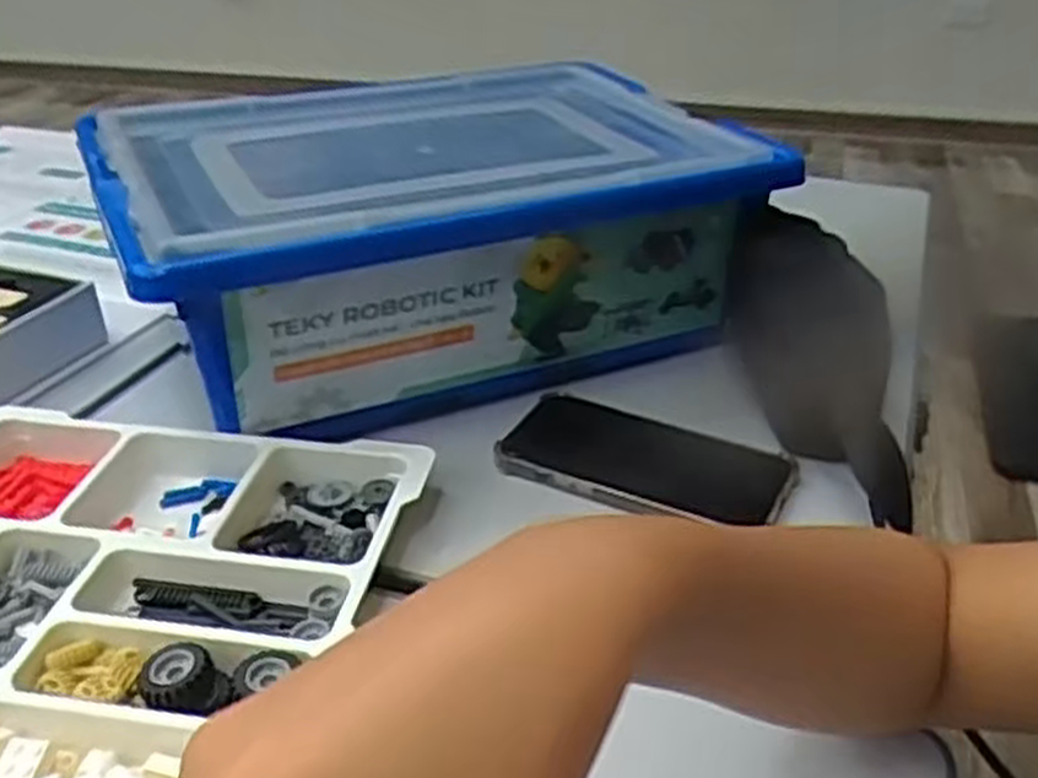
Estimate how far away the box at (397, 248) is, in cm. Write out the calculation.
Edges: (109, 248), (803, 173)
Actual span ~ 47.5 cm
Apparent span = sqrt((803 - 109)**2 + (248 - 173)**2) = 698 px
Focal length ~ 980 px
Distance = focal length * actual span / apparent span = 980 * 47.5 / 698 = 66.7 cm
